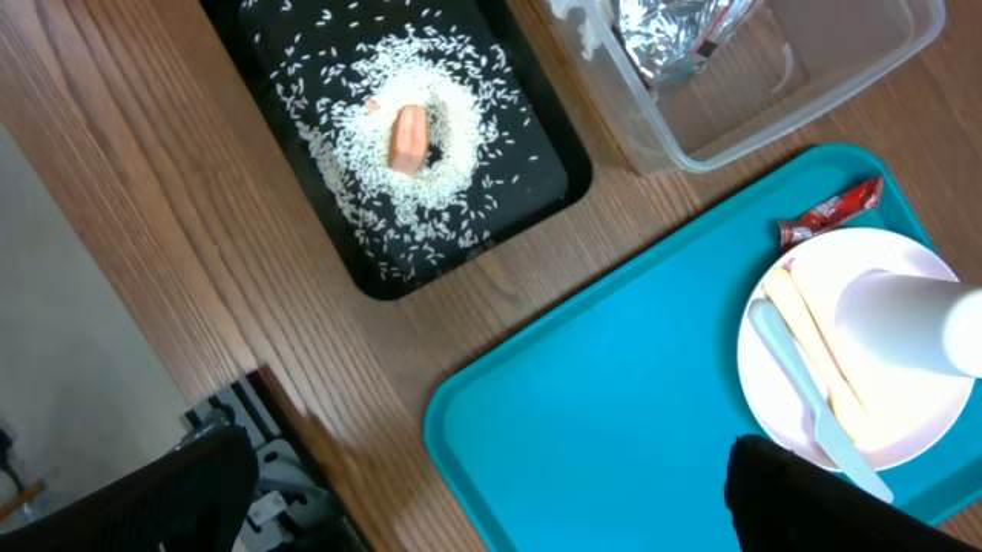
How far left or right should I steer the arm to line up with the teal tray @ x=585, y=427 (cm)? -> Probably 7.2cm to the right.
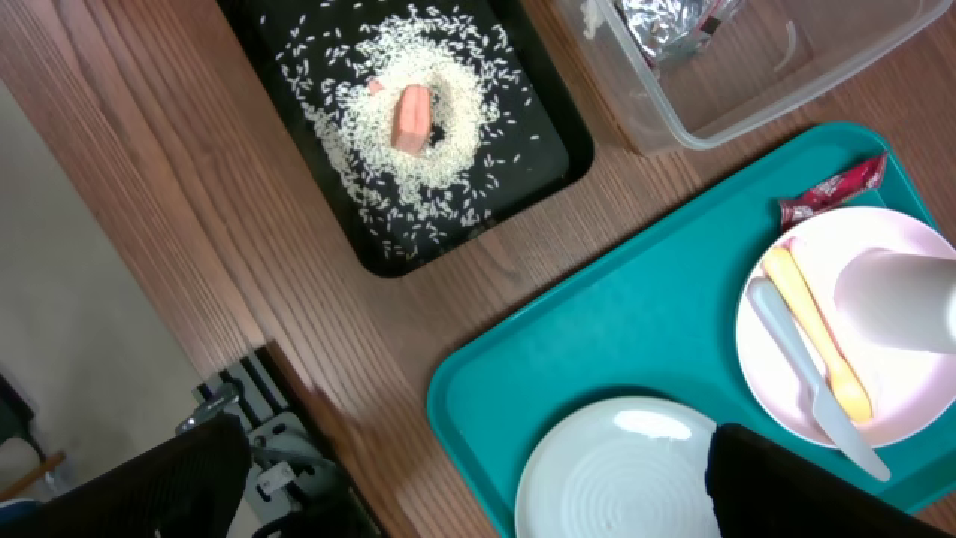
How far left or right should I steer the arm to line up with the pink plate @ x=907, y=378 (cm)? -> Probably 33.8cm to the right.
